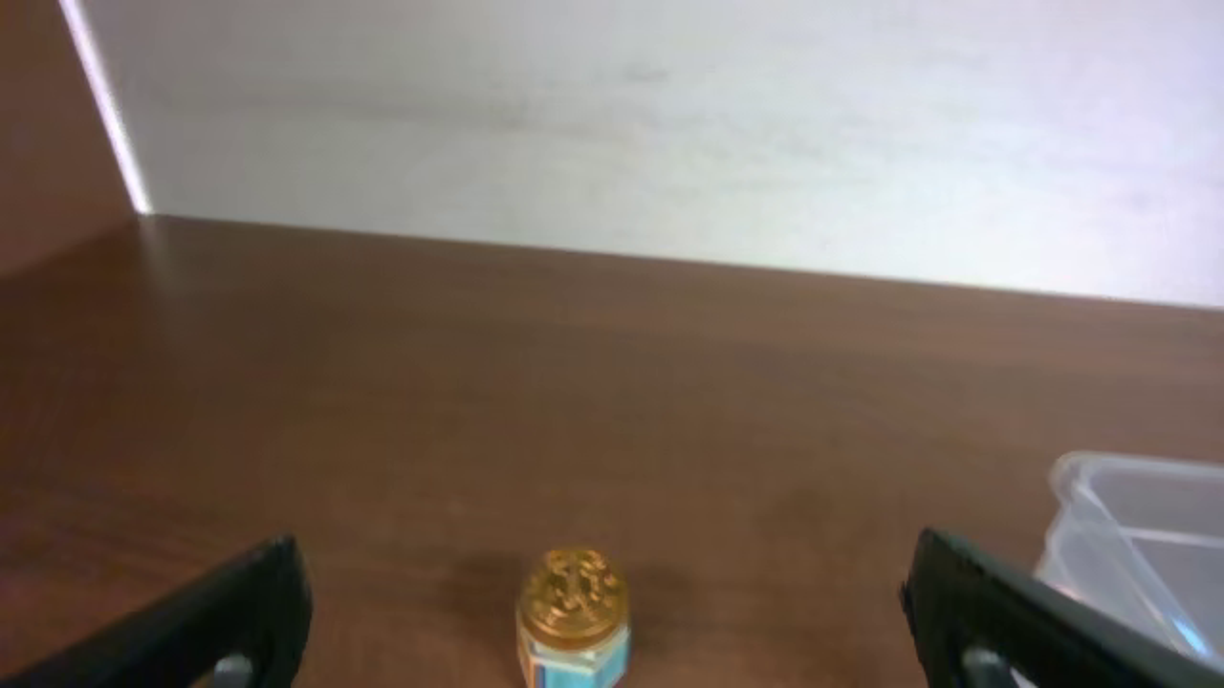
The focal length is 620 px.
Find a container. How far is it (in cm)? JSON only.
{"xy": [1133, 560], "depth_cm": 20.3}
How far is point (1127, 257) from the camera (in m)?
0.57
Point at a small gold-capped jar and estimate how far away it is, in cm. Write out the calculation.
Pixel: (576, 591)
Edges: (517, 618), (628, 618)
Apparent size = 628 - 517 = 111 px
True size ≈ 4.0 cm
Distance from the camera = focal length · true size / apparent size = 620 · 4.0 / 111 = 22.3 cm
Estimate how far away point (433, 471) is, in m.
0.35
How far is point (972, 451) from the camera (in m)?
0.39
